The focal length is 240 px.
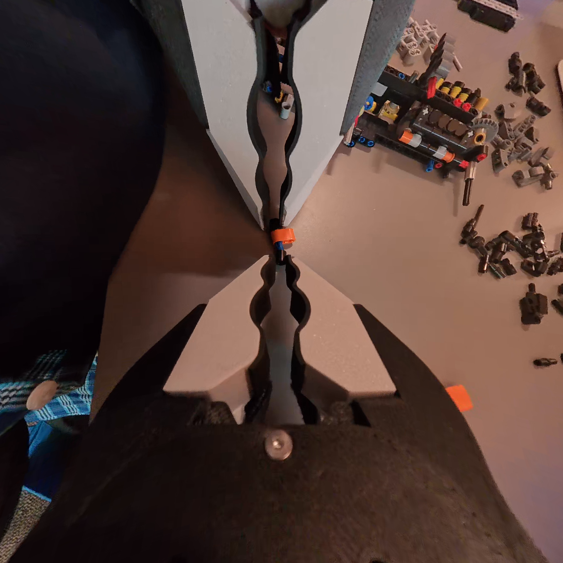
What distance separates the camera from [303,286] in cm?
10.4

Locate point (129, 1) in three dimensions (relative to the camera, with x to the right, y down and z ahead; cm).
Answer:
(-7.4, -13.5, 11.4)

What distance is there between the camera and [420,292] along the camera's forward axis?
0.174 meters

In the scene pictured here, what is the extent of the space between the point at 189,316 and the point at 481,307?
0.693 ft

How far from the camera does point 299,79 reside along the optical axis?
93 mm

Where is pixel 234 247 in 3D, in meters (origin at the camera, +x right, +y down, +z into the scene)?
(-0.030, -0.022, 0.152)

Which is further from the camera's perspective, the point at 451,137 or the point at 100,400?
the point at 451,137

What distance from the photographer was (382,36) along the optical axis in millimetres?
83

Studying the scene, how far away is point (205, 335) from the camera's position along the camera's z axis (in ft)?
0.262

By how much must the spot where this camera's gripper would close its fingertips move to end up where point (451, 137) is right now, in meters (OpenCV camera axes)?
(0.130, -0.095, 0.028)

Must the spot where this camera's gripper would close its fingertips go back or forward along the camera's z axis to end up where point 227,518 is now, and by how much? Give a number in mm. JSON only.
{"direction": "back", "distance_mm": 112}

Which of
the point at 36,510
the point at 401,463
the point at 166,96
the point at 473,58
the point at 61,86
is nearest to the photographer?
the point at 401,463

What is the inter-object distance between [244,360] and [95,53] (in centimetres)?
14.0

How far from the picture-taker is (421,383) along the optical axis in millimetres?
66

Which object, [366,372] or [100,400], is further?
[100,400]

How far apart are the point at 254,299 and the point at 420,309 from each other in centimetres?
13.4

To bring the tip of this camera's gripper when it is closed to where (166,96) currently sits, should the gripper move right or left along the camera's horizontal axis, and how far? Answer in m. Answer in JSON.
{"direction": "left", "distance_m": 0.081}

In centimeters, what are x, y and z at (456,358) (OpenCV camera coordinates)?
(12.4, 5.4, 16.7)

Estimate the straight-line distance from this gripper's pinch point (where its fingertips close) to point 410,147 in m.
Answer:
0.149

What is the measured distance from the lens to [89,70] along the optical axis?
9.9 centimetres

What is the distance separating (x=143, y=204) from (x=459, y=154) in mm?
248

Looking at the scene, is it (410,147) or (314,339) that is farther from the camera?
(410,147)

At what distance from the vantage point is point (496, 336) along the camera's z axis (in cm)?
17.9

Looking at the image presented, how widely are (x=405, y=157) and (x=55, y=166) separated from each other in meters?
0.232

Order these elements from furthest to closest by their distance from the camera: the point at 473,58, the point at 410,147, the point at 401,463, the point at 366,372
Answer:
1. the point at 473,58
2. the point at 410,147
3. the point at 366,372
4. the point at 401,463

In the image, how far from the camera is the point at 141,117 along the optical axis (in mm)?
129

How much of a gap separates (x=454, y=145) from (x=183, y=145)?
0.203m
